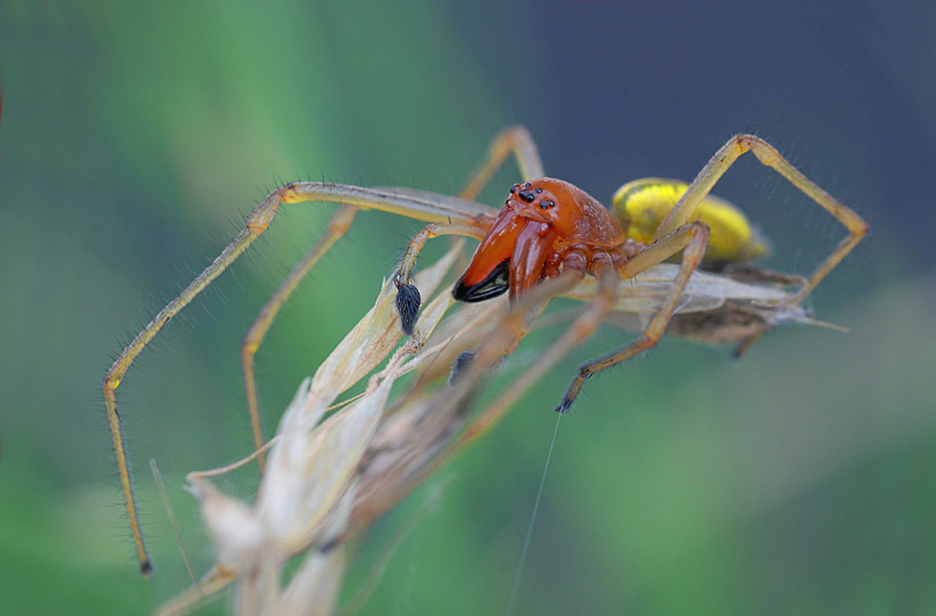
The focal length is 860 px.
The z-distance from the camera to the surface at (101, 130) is 44 mm.
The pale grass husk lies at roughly 32 mm from the camera.
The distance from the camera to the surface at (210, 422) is 40 mm.
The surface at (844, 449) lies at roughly 46 mm from the camera.
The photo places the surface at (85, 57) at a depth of 44 mm.
